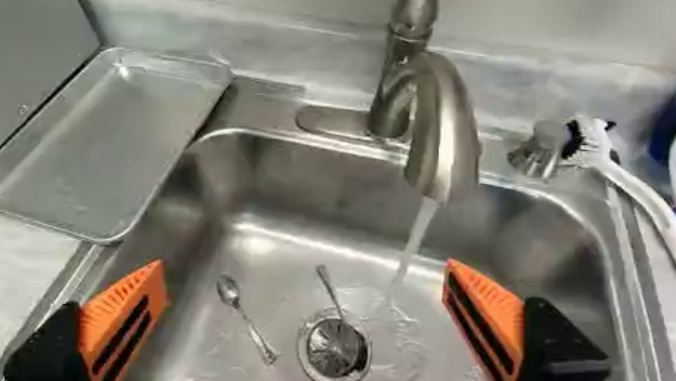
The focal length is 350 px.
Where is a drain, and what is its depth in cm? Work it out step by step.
Pixel: (332, 347)
Endpoints: (309, 375), (355, 329)
Apparent span = √((355 - 309)² + (375 - 329)²) = 65 px
Actual span ≈ 9.8 cm
Depth = focal length · actual span / apparent span = 350 · 9.8 / 65 = 52.8 cm
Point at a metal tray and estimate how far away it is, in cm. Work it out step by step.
Pixel: (82, 172)
Endpoints: (33, 222), (187, 59)
Apparent span = √((187 - 33)² + (222 - 59)²) = 224 px
Actual span ≈ 32.4 cm
Depth = focal length · actual span / apparent span = 350 · 32.4 / 224 = 50.6 cm
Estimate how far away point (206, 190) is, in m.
0.548
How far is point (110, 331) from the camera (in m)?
0.130
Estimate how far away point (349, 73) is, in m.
0.536
